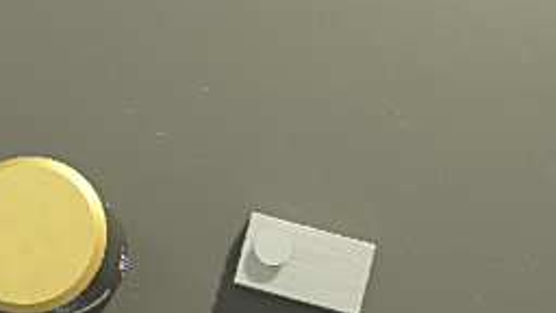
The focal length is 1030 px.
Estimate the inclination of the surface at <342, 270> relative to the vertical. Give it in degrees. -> 90 degrees
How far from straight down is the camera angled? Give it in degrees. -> 10 degrees
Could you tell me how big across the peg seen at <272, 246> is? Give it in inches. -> 0.7 in
